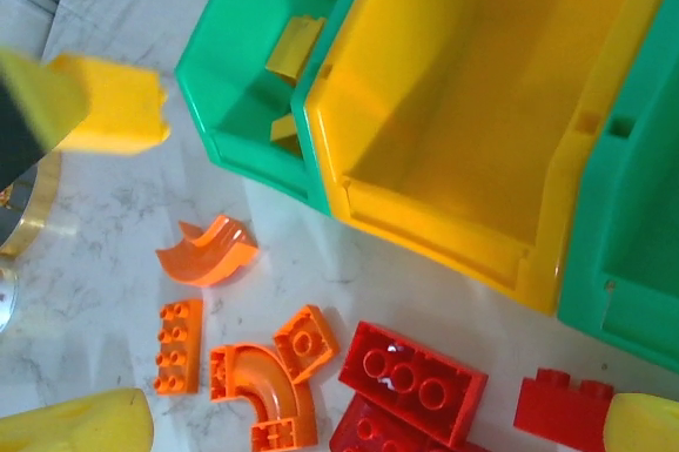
Q1. Advance the TCP 30 cm along its approach direction: would it remain short of the orange curved arch brick at (204, 257)?
A1. No.

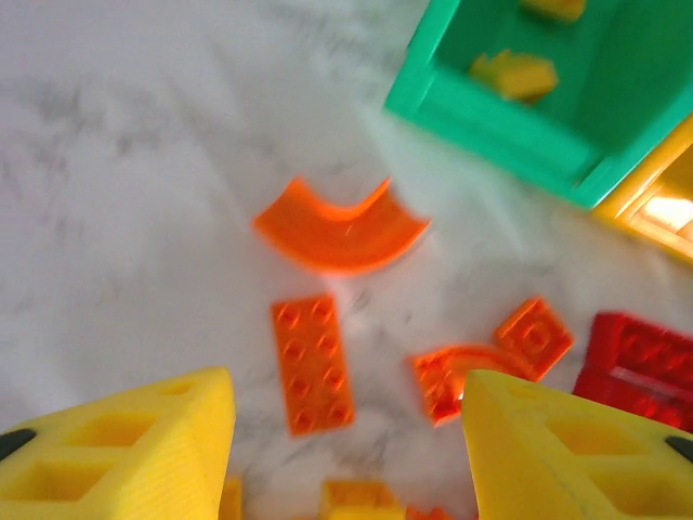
Q2. Advance the TCP 6 cm along its approach direction: would it remain short of the yellow square plastic brick at (348, 498)?
A2. No.

